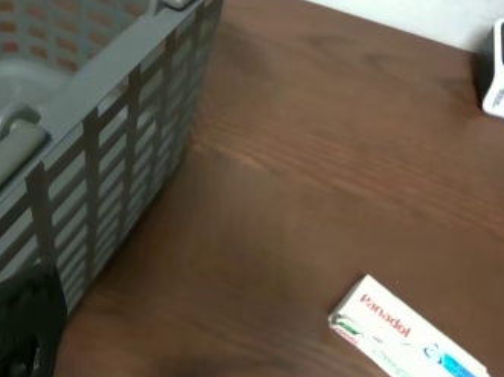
- How far to the side of the end effector does the small white cardboard box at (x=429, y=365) lie?
[A] 107 mm to the right
[B] 107 mm to the left
- [A] 107 mm to the right
- Would the small white cardboard box remain out ahead of the end effector after it moves 80 mm forward?
[A] No
[B] Yes
- [B] Yes
- quick one: wrist camera frame, up or down for the fingers to point at the small white cardboard box
[A] up
[B] down
- [B] down
